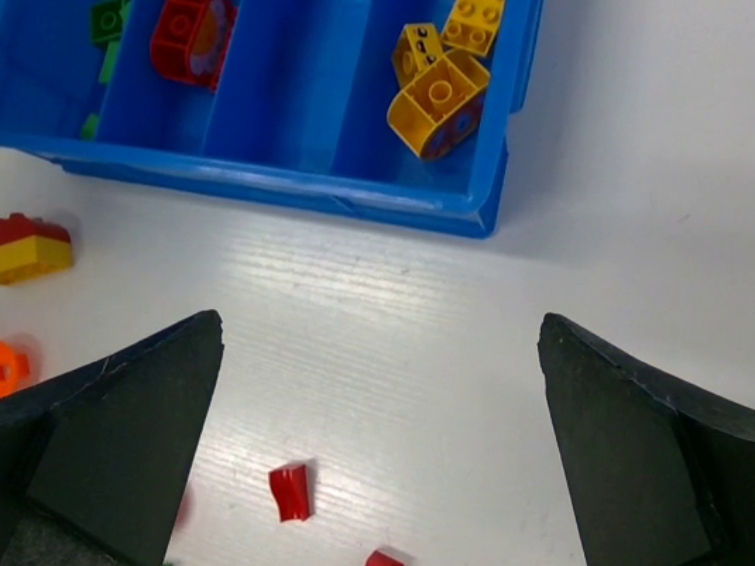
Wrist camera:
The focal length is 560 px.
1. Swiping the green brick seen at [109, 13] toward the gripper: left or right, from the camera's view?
right
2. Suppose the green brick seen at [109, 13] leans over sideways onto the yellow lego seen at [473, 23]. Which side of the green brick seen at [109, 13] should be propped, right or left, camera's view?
right
